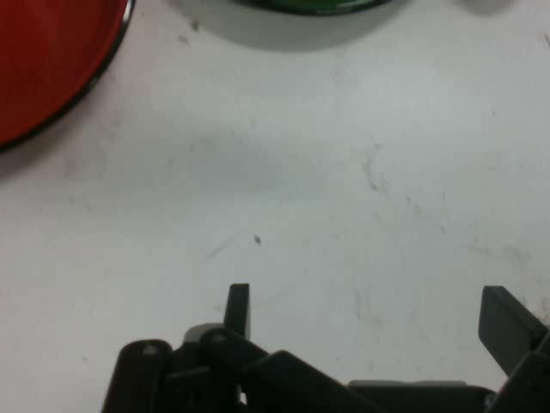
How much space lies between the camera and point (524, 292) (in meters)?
0.34

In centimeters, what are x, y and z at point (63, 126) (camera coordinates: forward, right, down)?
(32.1, -13.0, -4.8)

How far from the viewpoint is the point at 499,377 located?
0.33 meters

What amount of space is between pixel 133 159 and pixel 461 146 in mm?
211

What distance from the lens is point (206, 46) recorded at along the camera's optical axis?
13.17 inches

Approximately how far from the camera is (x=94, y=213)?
1.039ft

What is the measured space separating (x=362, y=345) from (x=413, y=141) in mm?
135

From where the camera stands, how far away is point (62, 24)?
323 millimetres

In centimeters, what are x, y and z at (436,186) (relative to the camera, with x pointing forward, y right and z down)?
(33.9, 10.4, -1.3)

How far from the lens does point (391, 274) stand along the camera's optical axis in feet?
1.08

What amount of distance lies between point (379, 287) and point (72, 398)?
0.638 feet

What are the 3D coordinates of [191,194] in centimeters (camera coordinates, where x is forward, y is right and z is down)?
(32.3, -5.3, -0.7)

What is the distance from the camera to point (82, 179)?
0.32m

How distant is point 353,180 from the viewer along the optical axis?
33.4 centimetres

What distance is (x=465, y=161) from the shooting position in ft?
1.12

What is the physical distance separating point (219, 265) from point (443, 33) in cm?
21.4

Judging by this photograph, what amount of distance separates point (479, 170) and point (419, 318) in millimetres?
105

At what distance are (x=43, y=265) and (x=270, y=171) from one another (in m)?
0.15
